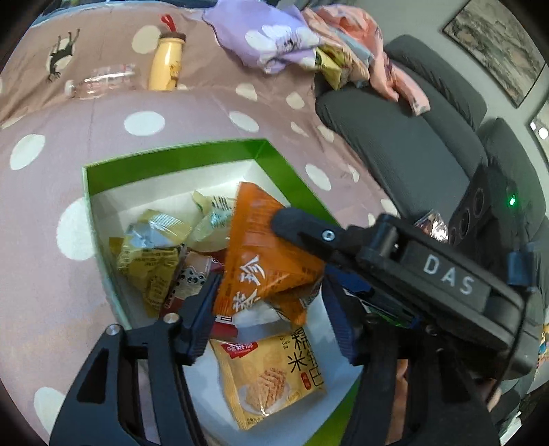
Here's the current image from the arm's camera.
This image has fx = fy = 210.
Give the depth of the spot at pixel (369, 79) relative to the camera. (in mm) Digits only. 544
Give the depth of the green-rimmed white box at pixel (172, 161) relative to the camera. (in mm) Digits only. 168
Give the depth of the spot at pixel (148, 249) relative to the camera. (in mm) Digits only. 120
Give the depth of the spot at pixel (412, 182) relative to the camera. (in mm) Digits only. 564
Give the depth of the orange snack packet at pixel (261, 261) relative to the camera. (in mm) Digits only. 99
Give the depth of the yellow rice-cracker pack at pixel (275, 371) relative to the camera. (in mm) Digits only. 133
